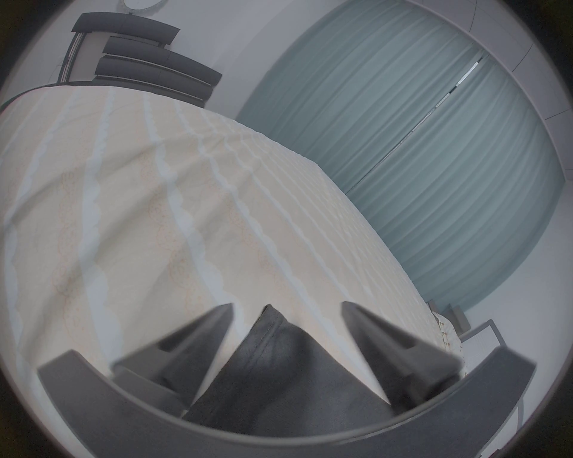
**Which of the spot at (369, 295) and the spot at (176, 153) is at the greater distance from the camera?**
spot at (369, 295)

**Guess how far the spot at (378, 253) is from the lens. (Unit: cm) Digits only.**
56.2

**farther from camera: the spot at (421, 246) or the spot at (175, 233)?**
spot at (421, 246)

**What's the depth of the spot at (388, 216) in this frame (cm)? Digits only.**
112.7

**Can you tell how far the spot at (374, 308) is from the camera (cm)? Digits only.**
24.3

